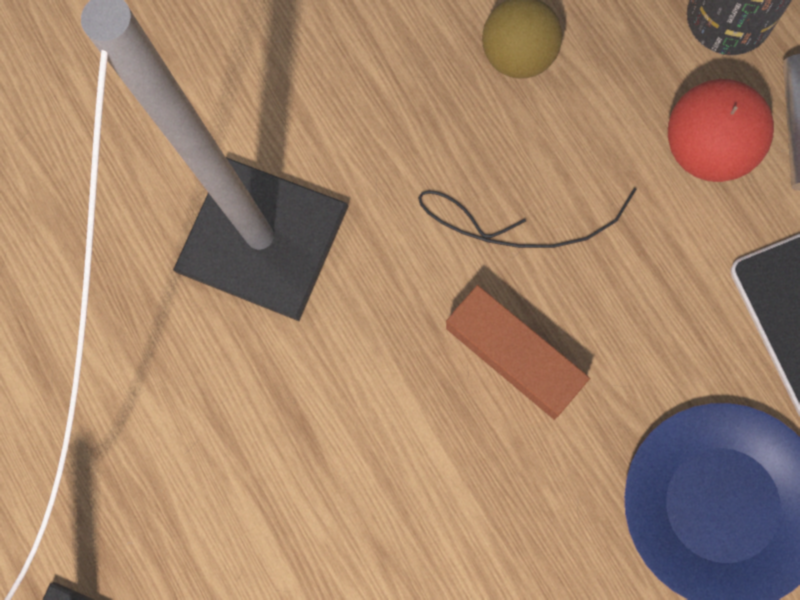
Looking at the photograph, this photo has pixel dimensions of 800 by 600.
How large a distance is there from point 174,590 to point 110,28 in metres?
0.496

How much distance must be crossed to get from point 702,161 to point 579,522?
0.300 metres

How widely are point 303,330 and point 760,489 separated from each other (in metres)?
0.385

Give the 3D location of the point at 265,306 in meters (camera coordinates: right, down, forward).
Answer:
(-0.111, 0.005, 0.853)

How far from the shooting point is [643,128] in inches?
34.65

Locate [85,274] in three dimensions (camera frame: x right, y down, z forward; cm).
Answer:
(-17.2, -1.4, 56.7)

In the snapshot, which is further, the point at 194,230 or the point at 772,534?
the point at 194,230

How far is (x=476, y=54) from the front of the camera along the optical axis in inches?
35.50

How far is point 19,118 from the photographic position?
91.2 cm

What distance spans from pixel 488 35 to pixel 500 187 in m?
0.125

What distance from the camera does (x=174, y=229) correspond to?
0.884 m

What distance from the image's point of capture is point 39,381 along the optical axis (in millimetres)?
864

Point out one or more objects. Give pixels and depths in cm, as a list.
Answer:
- block [516,352]: 80.6 cm

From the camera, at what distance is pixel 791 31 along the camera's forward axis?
891mm

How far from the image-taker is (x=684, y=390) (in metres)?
0.834

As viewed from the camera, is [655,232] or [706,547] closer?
[706,547]

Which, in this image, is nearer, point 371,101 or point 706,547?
point 706,547

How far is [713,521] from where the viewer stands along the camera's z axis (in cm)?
80.9
